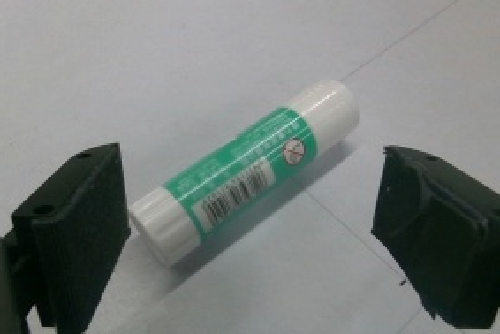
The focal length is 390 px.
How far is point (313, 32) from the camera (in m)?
0.206
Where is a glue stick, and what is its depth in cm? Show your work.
Pixel: (188, 207)
Opposite edges: (229, 142), (266, 192)
Size in pixels = √((266 − 229)² + (192 − 142)²) = 62 px
True size ≈ 2.2 cm
Depth = focal length × true size ÷ size in pixels = 390 × 2.2 ÷ 62 = 13.8 cm
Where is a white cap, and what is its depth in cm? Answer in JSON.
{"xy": [324, 105], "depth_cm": 14.8}
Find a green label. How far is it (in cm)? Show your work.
Pixel: (250, 165)
Opposite edges: (227, 143), (263, 194)
Size in pixels = √((263 − 227)² + (194 − 143)²) = 62 px
True size ≈ 2.2 cm
Depth = focal length × true size ÷ size in pixels = 390 × 2.2 ÷ 62 = 13.8 cm
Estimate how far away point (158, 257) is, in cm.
13.4
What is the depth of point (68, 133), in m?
0.176
